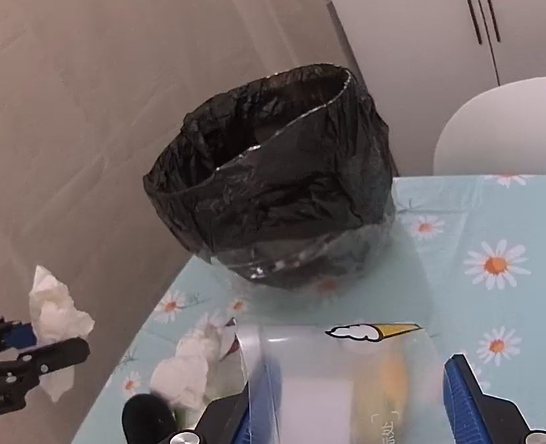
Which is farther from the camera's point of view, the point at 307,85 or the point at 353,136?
the point at 307,85

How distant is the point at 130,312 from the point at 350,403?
2.493 ft

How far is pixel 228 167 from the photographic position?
310 mm

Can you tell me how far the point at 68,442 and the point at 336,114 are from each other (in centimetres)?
74.4

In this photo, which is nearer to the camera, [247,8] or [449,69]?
[247,8]

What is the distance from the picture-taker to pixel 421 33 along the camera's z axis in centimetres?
120.2

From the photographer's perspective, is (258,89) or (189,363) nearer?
(189,363)

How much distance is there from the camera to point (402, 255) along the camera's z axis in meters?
0.417

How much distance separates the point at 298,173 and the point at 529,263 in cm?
23.2

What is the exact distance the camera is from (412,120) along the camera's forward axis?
1468mm

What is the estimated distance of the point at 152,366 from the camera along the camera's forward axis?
0.486 m

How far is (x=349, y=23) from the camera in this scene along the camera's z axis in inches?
52.12

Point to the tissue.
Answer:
[55, 318]

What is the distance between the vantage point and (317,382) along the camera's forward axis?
9.7 cm

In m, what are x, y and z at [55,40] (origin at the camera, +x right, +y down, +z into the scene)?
(-0.434, -0.350, 0.639)

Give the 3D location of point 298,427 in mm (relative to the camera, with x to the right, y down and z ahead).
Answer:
(5, 51, 92)

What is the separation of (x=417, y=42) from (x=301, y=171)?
118.7 centimetres

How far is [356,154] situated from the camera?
34.4 cm

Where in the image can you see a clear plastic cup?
[350,431]
